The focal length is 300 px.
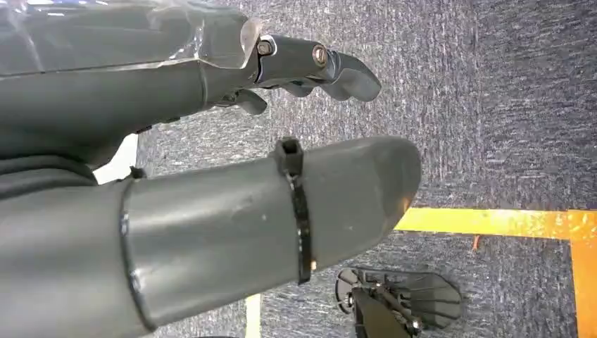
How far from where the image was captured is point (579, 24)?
462 millimetres

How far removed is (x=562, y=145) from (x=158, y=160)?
39.31 inches

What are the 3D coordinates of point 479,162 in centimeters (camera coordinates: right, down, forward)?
(29.7, -1.4, 50.6)

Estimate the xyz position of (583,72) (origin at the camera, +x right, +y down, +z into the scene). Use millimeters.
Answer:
(423, -148, 452)

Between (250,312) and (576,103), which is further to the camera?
(250,312)

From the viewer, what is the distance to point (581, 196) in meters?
0.436

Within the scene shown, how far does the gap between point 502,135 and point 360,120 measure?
0.251 meters

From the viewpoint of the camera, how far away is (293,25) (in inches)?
28.78

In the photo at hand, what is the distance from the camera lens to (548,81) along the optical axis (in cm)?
47.1

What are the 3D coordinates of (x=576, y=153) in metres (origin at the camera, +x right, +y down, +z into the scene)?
(0.407, -0.025, 0.444)

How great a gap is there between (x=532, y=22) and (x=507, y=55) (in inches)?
2.44

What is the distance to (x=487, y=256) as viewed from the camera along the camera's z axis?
488 millimetres

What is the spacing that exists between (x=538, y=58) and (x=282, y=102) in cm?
49.8

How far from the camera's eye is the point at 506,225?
1.571ft

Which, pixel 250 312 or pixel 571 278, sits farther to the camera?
pixel 250 312

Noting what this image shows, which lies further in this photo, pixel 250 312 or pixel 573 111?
pixel 250 312

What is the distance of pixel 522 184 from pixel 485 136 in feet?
0.311

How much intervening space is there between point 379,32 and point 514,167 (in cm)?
36.3

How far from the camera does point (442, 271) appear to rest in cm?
51.9

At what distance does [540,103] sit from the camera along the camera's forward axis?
18.61 inches

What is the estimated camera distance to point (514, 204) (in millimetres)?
476
